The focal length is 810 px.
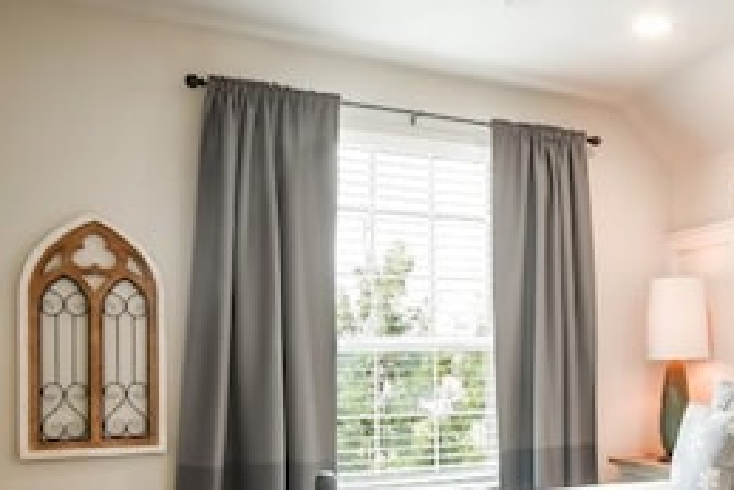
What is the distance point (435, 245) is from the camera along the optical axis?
4343 mm

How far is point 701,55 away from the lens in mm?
3931

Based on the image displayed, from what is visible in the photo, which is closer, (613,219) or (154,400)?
(154,400)

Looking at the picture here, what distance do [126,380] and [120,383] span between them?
1.0 inches

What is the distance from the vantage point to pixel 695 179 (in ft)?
15.0

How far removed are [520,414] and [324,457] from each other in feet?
3.51

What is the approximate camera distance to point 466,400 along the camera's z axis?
428 cm

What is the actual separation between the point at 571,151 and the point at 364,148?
1.13m

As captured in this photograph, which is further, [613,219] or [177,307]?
[613,219]

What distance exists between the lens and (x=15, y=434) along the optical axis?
3.59 metres

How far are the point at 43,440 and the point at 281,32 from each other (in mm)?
2067

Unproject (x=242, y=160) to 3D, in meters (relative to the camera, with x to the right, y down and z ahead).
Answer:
(-0.51, -0.35, 3.92)

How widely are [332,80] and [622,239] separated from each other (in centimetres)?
183

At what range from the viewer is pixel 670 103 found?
4.40m

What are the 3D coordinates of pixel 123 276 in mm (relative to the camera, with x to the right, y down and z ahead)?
(-1005, 165, 3802)

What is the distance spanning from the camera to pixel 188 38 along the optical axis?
4049 mm

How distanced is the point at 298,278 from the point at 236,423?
712 mm

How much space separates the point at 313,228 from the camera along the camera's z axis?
3.97 m

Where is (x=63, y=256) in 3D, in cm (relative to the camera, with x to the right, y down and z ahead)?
(-122, 8, 376)

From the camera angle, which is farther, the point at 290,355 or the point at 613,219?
the point at 613,219

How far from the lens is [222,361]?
371 centimetres
